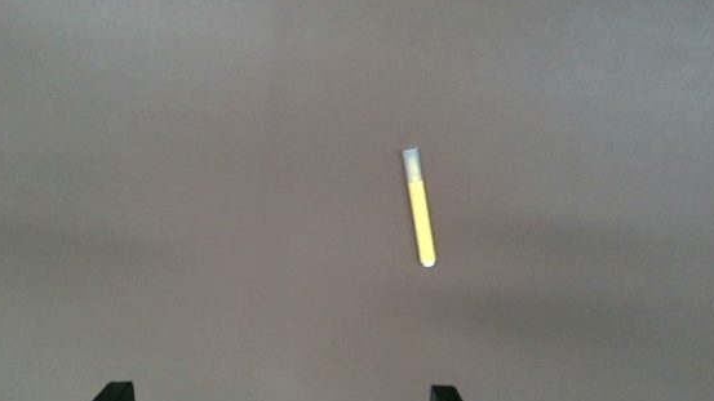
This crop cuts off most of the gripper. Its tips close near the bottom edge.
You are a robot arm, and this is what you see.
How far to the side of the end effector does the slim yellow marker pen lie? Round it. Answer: Right: 12cm.
